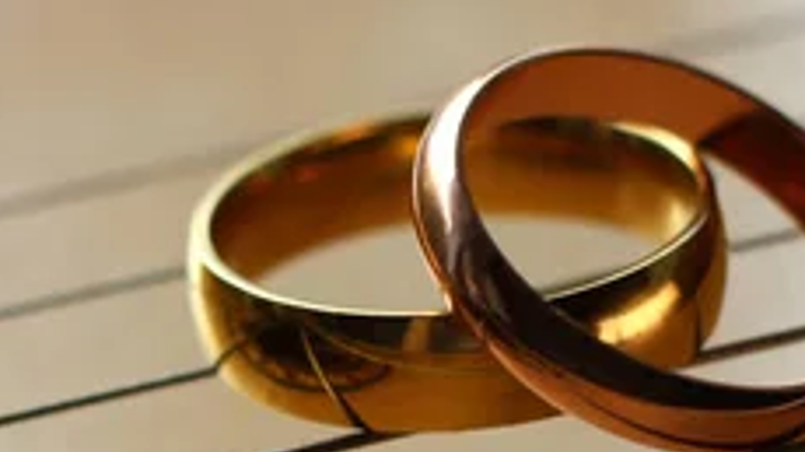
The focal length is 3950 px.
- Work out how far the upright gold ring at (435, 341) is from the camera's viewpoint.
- 14.9 cm
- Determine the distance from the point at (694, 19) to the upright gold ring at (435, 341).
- 6.9 cm
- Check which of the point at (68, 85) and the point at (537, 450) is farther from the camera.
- the point at (68, 85)
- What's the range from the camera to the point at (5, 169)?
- 20.7 cm
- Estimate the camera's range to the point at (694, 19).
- 21.3 cm
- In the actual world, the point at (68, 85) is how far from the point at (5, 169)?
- 1.0 cm
